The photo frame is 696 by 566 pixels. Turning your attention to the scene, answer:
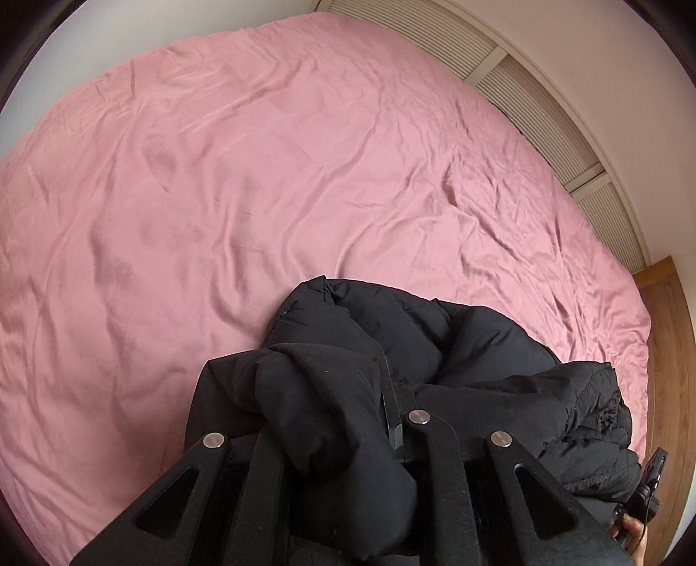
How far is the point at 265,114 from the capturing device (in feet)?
0.747

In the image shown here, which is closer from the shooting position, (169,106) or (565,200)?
(169,106)

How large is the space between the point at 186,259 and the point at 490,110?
885 millimetres

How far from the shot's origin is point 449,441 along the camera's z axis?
6.8 centimetres

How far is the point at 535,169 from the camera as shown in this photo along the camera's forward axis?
0.600 metres

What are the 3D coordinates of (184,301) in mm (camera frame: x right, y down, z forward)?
(-115, 4, 158)

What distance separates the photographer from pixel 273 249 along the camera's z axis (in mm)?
205

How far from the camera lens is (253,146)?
217 millimetres

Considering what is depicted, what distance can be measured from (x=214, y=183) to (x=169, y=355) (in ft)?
0.473

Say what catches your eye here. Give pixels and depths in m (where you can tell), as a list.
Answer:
- black puffer jacket [457, 340]
- slatted beige panel [522, 87]
- pink bed sheet [261, 174]: 0.214 m

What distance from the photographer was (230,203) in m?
0.196

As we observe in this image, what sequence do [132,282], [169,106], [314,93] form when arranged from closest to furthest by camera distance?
[132,282] < [169,106] < [314,93]

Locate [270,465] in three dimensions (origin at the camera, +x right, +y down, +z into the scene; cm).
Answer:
(-2.2, 4.7, 6.0)

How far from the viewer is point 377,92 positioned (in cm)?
34.2

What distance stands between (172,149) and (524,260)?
519 mm

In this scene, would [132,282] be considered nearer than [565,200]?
Yes

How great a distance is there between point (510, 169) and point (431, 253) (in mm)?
442

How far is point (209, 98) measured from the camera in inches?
7.70
